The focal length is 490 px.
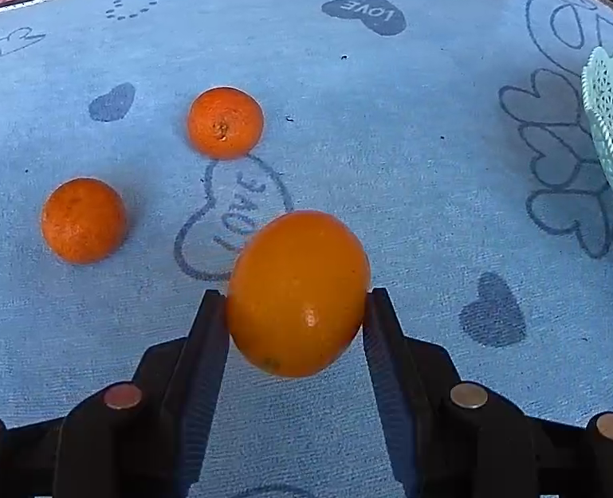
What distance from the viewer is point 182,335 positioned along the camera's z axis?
0.195 meters

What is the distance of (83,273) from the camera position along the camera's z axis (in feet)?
0.686

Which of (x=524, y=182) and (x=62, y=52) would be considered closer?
(x=524, y=182)

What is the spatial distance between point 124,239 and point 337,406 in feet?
0.408

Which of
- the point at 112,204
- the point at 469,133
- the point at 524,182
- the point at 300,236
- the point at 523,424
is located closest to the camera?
the point at 523,424

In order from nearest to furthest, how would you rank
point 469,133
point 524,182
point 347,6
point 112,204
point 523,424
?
1. point 523,424
2. point 112,204
3. point 524,182
4. point 469,133
5. point 347,6

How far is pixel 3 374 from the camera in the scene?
0.174 metres

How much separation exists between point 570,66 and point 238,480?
1.178 ft

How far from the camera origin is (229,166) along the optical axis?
256 mm

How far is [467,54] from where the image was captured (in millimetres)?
325

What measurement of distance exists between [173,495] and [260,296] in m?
0.052

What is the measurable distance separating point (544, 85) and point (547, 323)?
0.638ft

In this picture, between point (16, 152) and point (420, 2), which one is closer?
point (16, 152)

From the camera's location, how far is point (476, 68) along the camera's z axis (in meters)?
0.315

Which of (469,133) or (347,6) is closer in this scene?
(469,133)

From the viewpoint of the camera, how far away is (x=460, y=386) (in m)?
0.085

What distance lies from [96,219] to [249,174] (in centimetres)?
8.6

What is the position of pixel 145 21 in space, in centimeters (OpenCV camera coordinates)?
(-13.2, -18.2, 35.3)

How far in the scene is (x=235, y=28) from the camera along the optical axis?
1.142 ft

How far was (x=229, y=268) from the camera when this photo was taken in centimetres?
21.7

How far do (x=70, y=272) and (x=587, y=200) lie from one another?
10.67 inches

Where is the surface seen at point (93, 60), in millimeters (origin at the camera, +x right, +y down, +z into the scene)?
(-155, -133, 313)

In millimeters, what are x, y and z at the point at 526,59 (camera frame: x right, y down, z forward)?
(169, -139, 326)
